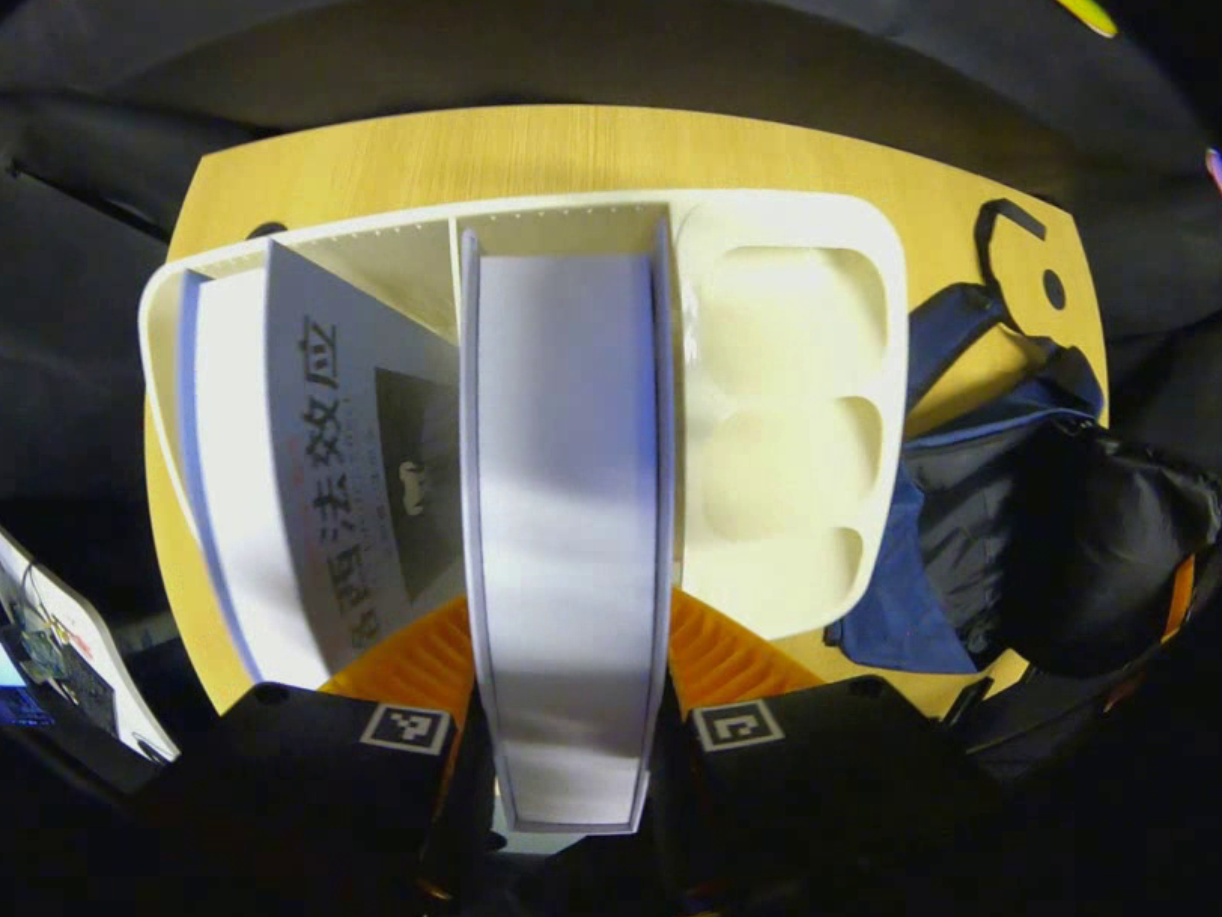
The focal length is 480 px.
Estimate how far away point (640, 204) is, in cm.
15.2
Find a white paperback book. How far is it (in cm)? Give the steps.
Pixel: (565, 312)
Edges: (465, 532), (672, 529)
Apparent size = √((672 - 465)² + (532 - 529)²) = 207 px
Real size ≈ 4.2 cm
Distance = focal length × real size / apparent size = 480 × 4.2 / 207 = 9.7 cm
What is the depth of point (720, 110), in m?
0.35
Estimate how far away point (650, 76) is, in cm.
31.0
